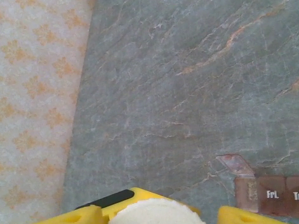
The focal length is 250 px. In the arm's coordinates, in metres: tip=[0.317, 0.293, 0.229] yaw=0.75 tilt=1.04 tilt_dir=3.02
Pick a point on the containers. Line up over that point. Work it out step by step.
Containers: pixel (297, 197)
Where the gripper would land: (161, 218)
Gap right in the image ~ -0.016 m (measured in the arm's xy plane; from this camera angle, the point appears right of the landing spot)
Gap up in the image ~ 0.004 m
Image right, in the arm's axes = (cos(yaw), sin(yaw)) = (cos(0.75), sin(0.75)) = (0.732, 0.682)
Image up, in the arm's axes = (-sin(yaw), cos(yaw)) = (-0.682, 0.732)
Move = gap right * image right + gap up * image up = -0.016 * (0.732, 0.682) + 0.004 * (-0.682, 0.732) = (-0.014, -0.008) m
New position = tip + move = (0.317, 0.293) + (-0.014, -0.008) = (0.303, 0.285) m
Length of the move = sqrt((-0.014)**2 + (-0.008)**2) = 0.016 m
Lined up before the move (within 0.02 m)? 0.016 < 0.02, so yes
